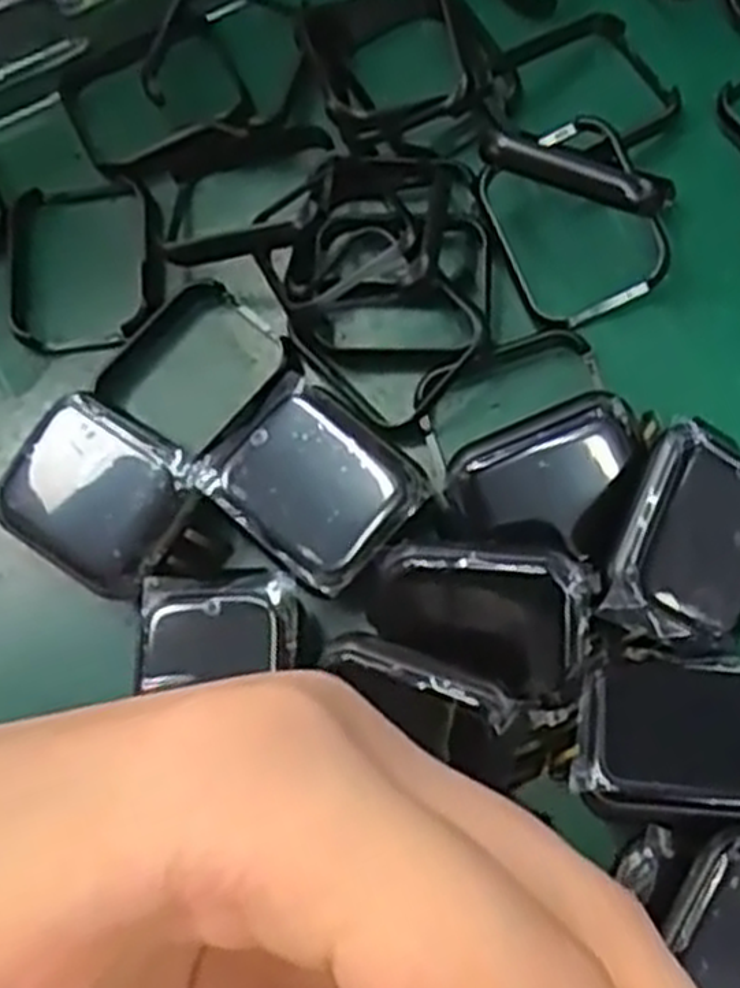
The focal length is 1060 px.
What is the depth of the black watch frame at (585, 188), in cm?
25.0
